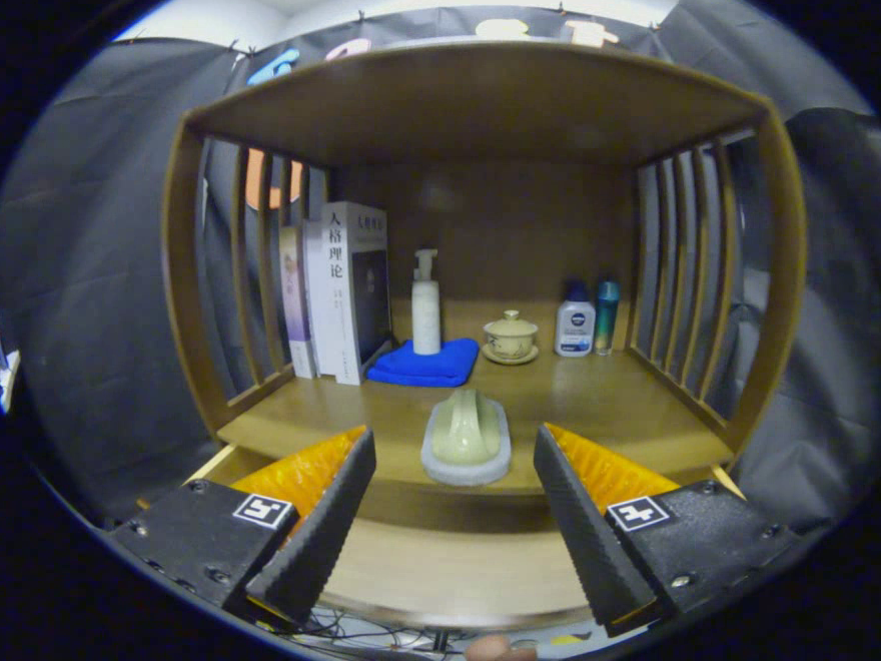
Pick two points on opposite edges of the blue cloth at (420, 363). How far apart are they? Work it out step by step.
Real span ≈ 13.6 cm
Opposite edges: (375, 363), (474, 363)
Span in pixels = 474 − 375 = 99 px
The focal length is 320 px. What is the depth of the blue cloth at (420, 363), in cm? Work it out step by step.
Depth = focal length × real span ÷ span in pixels = 320 × 13.6 ÷ 99 = 44.0 cm
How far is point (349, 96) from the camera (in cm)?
22.5
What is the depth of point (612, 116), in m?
0.257
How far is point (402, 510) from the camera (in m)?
0.219
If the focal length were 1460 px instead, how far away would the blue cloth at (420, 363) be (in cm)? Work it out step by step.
Depth = focal length × real span ÷ span in pixels = 1460 × 13.6 ÷ 99 = 200.6 cm
